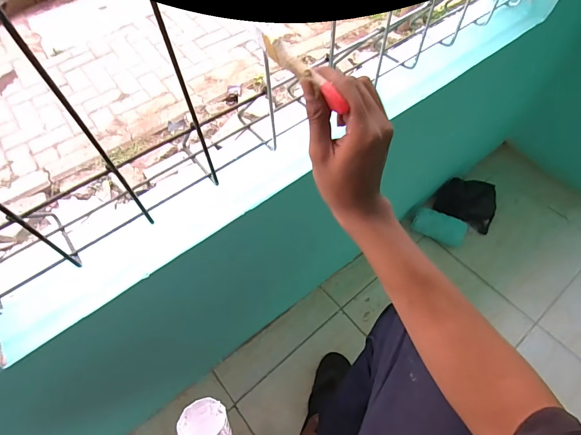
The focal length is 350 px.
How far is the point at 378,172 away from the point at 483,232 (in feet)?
3.51

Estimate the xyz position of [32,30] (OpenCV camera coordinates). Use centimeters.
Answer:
(-160.6, -116.7, 215.7)

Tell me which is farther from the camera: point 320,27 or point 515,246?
point 320,27

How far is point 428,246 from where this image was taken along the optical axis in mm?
1184

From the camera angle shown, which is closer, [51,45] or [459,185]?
[459,185]

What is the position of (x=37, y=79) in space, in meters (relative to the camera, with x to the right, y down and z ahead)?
(-1.361, -0.744, 1.863)

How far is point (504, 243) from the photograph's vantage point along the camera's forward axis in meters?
1.19

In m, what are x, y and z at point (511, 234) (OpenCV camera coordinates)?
(0.762, 0.061, 1.189)

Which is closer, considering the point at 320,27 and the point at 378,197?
the point at 378,197

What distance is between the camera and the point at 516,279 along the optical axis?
113.8 cm

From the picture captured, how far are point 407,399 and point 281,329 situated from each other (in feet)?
1.93

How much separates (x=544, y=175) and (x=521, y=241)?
296 mm

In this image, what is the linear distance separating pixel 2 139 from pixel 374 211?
6.701 ft

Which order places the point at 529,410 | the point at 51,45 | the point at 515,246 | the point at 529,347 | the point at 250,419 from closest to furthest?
the point at 529,410 → the point at 250,419 → the point at 529,347 → the point at 515,246 → the point at 51,45

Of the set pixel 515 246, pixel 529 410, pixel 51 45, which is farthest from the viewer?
pixel 51 45

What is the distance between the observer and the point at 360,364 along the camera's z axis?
25.63 inches

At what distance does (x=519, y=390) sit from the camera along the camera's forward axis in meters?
0.29

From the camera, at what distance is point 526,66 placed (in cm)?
123.8

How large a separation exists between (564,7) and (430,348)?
52.65 inches

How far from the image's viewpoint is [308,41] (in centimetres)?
206.5

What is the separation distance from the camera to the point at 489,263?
1.17 m

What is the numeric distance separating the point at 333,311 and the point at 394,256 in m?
0.78

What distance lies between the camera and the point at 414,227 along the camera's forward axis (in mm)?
1182
